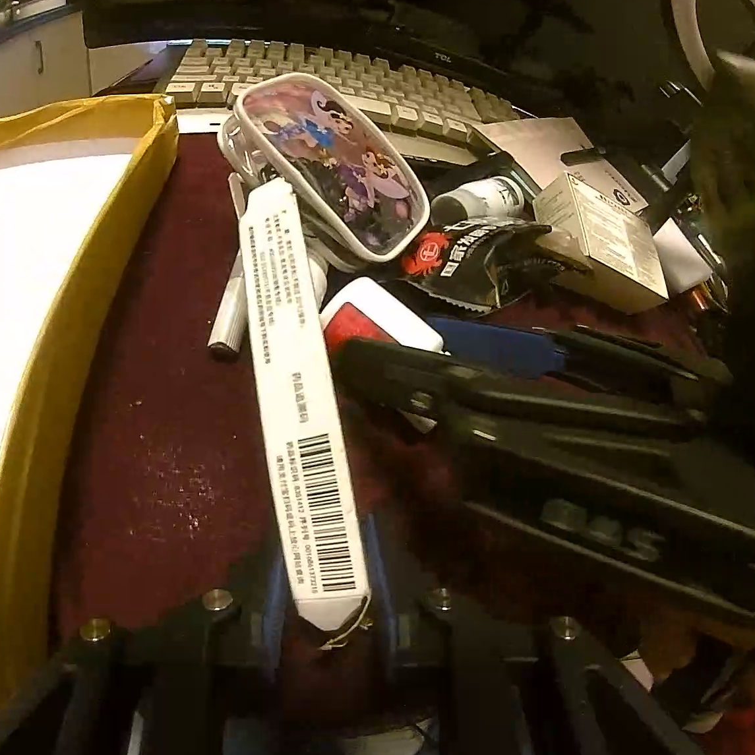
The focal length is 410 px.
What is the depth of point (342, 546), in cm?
9.5
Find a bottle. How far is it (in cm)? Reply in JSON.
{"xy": [370, 314], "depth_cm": 13.3}
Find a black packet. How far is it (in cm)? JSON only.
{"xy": [490, 261], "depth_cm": 16.3}
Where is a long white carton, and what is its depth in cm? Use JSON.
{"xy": [295, 393], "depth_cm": 10.4}
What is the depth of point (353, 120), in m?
0.152
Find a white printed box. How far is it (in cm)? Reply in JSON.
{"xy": [608, 234], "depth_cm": 21.0}
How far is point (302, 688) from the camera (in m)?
0.107
